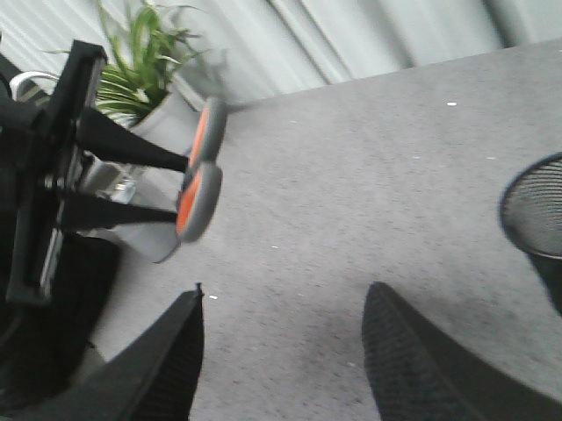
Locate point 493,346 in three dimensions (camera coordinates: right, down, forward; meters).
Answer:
(0.160, 0.111, 0.332)

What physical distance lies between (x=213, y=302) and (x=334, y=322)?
8.53 inches

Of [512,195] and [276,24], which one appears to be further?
[276,24]

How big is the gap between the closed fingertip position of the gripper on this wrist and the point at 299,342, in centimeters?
35.9

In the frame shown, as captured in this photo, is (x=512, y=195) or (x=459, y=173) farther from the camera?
(x=459, y=173)

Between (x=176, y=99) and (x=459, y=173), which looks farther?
(x=176, y=99)

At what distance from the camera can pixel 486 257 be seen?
1.267 feet

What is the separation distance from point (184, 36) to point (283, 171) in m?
0.466

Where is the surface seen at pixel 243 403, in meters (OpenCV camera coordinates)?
(-0.042, 0.209, 0.449)

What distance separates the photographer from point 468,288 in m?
0.377

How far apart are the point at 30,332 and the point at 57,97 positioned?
49.1 centimetres

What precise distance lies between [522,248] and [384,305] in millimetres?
210

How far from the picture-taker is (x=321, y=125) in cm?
75.7

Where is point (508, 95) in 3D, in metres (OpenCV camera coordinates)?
(0.264, -0.125, 0.510)

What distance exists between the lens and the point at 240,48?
93.6cm

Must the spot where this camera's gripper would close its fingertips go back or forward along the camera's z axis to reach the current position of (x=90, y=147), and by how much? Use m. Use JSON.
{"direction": "forward", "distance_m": 0.146}

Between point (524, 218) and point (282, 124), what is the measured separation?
61.6 cm

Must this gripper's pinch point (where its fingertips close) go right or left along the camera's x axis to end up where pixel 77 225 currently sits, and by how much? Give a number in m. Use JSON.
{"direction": "left", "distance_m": 0.127}

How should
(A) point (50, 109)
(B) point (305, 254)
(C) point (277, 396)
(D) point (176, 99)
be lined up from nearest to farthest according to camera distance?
(A) point (50, 109), (C) point (277, 396), (B) point (305, 254), (D) point (176, 99)

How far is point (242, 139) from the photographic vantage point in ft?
3.120

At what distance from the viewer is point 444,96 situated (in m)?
0.588

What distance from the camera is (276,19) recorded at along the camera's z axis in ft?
2.629

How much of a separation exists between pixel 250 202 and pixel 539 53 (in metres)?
0.459

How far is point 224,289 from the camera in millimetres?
606

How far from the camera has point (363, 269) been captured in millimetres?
467

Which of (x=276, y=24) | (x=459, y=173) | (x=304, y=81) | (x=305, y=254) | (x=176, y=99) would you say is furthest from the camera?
(x=176, y=99)

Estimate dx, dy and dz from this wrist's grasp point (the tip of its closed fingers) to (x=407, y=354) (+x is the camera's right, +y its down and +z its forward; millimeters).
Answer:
(22, -3, -36)
